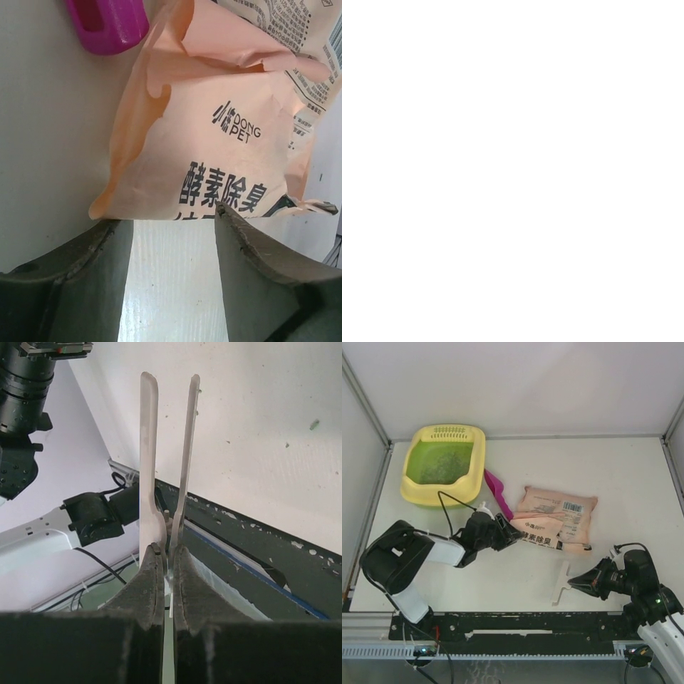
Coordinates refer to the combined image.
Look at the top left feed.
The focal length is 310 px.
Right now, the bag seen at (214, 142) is 4.0 centimeters from the gripper tips.
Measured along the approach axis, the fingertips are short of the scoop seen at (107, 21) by 2.4 centimeters.
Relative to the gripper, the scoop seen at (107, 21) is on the left.
